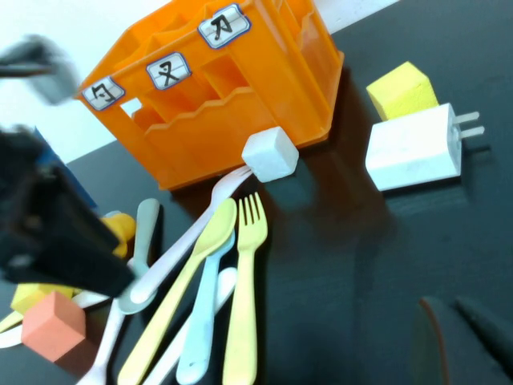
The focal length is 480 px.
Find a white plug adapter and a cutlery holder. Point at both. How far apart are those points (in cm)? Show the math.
White plug adapter: at (413, 149), depth ≈ 31.8 cm
Cutlery holder: at (241, 87), depth ≈ 40.5 cm
Offset in the image plane ≈ 12.9 cm
Depth offset = 40.5 - 31.8 = 8.7 cm
Distance = √(offset in the image plane² + depth offset²) = √(12.9² + 8.7²) = 15.6 cm
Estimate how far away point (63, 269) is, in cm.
28.7
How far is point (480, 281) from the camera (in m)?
0.26
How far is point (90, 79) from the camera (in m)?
0.46
